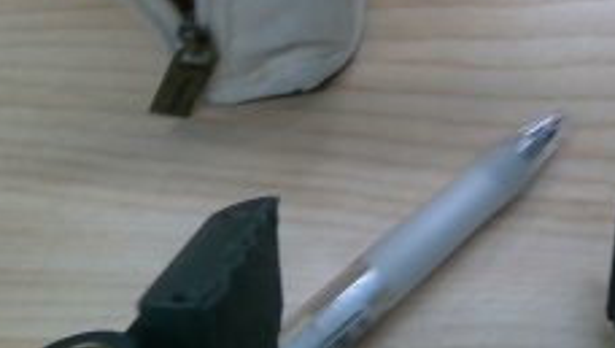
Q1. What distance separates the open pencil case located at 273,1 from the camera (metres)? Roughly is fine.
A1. About 0.12 m

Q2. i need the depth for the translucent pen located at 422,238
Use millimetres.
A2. About 113 mm

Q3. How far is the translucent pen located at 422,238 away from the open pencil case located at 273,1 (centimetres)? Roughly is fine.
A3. About 6 cm

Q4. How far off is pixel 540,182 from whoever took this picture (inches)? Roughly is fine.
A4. About 5 in

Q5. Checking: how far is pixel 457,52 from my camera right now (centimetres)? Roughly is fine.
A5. About 14 cm

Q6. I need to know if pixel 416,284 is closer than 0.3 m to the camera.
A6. Yes

